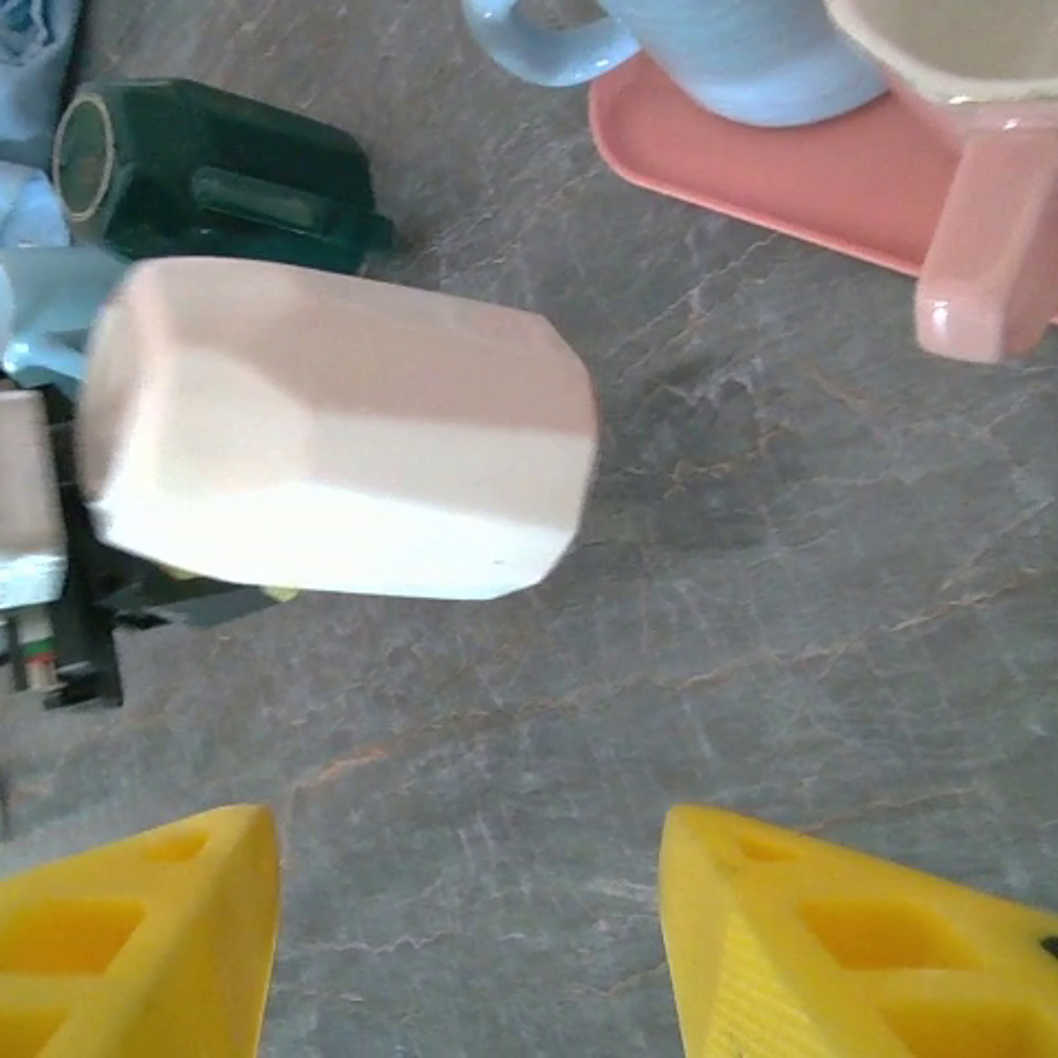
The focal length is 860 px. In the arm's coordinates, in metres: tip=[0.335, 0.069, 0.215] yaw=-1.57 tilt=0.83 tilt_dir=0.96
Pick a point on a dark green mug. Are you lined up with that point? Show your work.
Dark green mug: at (217, 177)
Where the gripper would land if it went straight down: (942, 638)
Gap right in the picture ≈ -0.222 m
Gap up in the picture ≈ 0.161 m
Picture right, in the arm's axes = (cos(yaw), sin(yaw)) = (cos(-1.57), sin(-1.57)) = (0.001, -1.000)
Picture up, in the arm's axes = (-sin(yaw), cos(yaw)) = (1.000, 0.001)
Move = gap right * picture right + gap up * picture up = -0.222 * (0.001, -1.000) + 0.161 * (1.000, 0.001) = (0.161, 0.222) m
Goal = tip + move = (0.335, 0.069) + (0.161, 0.222) = (0.496, 0.291) m
Distance to move = sqrt(0.161^2 + 0.222^2) = 0.274 m
Lined up (within 0.02 m)? 0.274 >= 0.02, so no
